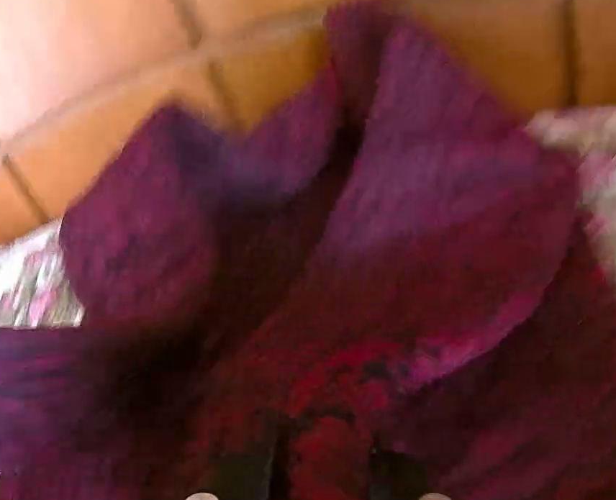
- Next, the distance between the garment at column 386, row 204 and the spot at pixel column 564, row 475.
- 7.0 inches
- How far does the spot at pixel column 22, row 232 sit from the spot at pixel column 317, row 6?
- 24.2 inches
- Could you check if the garment at column 386, row 204 is closer to the camera than 4.3 inches? True or false?
- false
- Taking 20 inches as the threshold, is the spot at pixel column 475, row 152 beyond it from the camera? True or false?
- false
- Tell me how far it is between the spot at pixel column 501, row 86 and the spot at pixel column 129, row 1.
- 16.8 inches
- how far apart the spot at pixel column 440, row 165 and the spot at pixel column 475, row 152
- 1.0 inches
- How far away does the spot at pixel column 501, row 86 sit from the point where this was shot?
- 17.6 inches
